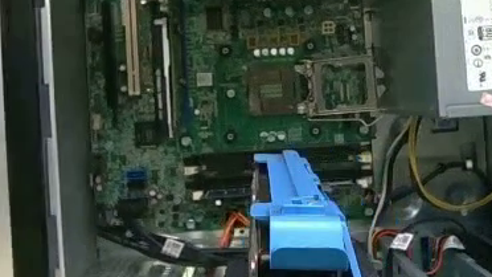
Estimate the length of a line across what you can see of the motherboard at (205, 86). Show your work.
Actual size: about 24.6 cm
Edges: (89, 91), (376, 80)
Apparent size = sqrt((376 - 89)^2 + (91 - 80)^2) = 287 px
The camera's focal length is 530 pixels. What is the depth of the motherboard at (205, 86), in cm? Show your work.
Depth = focal length * actual size / apparent size = 530 * 24.6 / 287 = 45.4 cm
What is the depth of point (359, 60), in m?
0.45
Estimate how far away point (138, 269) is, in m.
0.41
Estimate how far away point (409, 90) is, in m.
0.38
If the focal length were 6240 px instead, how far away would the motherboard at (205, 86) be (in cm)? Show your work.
Depth = focal length * actual size / apparent size = 6240 * 24.6 / 287 = 534.9 cm
